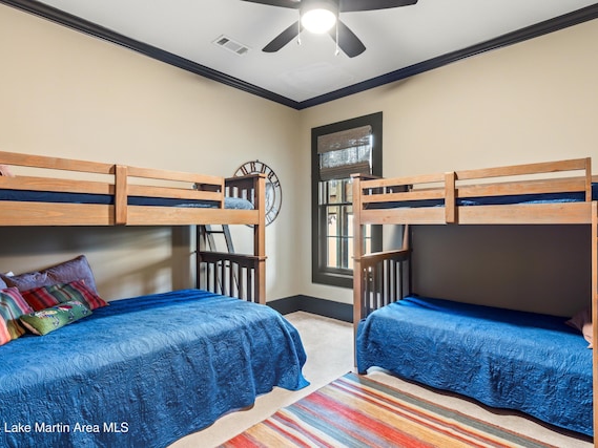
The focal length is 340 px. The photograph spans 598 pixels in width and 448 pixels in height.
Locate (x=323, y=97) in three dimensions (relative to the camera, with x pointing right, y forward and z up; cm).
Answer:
(31, 437, 163)

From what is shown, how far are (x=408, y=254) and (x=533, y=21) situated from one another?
225cm

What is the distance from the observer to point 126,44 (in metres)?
3.03

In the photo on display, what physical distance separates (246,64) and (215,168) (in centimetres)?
113

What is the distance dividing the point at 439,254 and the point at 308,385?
185 centimetres

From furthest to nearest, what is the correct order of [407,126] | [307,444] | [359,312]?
[407,126] → [359,312] → [307,444]

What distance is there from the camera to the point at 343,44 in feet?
8.84

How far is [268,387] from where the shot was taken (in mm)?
2441

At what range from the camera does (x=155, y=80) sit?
3250 millimetres

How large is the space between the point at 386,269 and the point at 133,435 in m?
2.37

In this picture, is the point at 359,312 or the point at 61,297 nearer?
the point at 61,297

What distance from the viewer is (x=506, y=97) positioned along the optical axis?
9.96 feet

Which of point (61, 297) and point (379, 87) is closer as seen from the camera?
point (61, 297)

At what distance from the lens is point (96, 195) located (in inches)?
82.3

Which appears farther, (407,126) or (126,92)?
(407,126)

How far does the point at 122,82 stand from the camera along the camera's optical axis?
3037 mm

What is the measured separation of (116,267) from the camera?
302 cm

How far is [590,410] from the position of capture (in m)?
1.85

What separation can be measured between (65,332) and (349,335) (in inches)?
102

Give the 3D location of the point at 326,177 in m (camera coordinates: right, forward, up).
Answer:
(0.35, 4.40, 0.60)

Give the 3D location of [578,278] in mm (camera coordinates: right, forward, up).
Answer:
(2226, 2716, -435)

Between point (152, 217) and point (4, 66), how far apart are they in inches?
62.5

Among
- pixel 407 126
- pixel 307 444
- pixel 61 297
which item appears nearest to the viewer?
pixel 307 444
